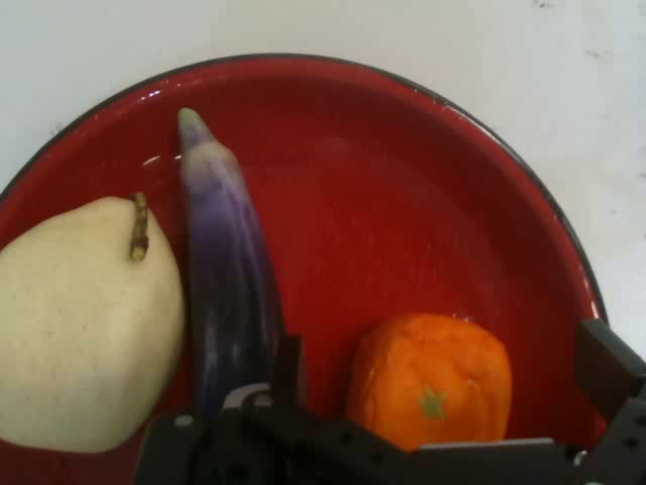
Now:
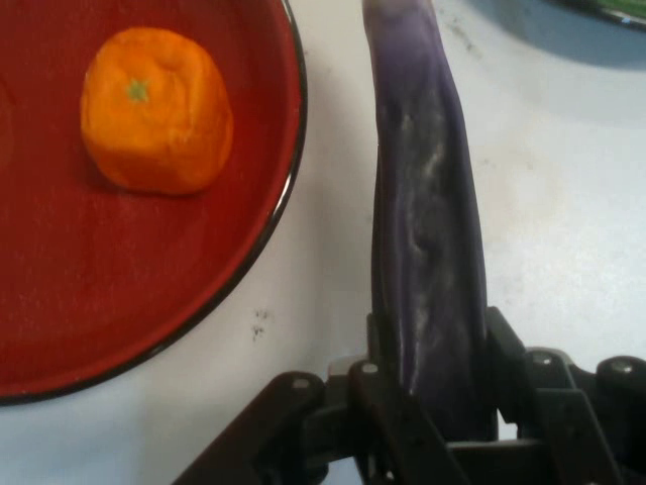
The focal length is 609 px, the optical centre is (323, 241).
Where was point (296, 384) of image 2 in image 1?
on the gripper
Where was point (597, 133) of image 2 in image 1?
out of view
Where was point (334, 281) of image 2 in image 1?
out of view
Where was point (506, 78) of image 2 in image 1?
out of view
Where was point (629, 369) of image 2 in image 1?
out of view
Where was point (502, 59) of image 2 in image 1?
out of view
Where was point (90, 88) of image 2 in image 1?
[378, 394]
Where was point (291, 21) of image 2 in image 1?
[601, 310]
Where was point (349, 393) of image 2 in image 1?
on the gripper
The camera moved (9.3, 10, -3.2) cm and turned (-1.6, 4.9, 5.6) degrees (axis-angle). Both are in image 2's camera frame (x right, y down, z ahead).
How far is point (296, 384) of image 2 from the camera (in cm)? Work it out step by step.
Match in image 1: it moves with the camera, so can't triangulate
Estimated depth ≈ 13.4 cm
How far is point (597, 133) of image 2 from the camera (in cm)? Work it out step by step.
Match in image 1: out of view, so can't triangulate
Estimated depth ≈ 28.1 cm
